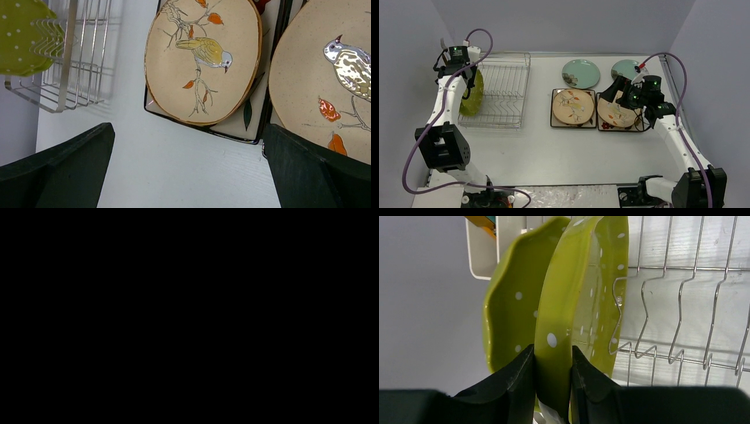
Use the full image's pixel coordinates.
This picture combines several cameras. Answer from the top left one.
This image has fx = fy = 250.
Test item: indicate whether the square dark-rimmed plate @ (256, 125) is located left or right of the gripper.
right
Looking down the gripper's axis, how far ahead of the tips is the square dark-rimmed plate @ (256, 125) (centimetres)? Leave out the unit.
8.8
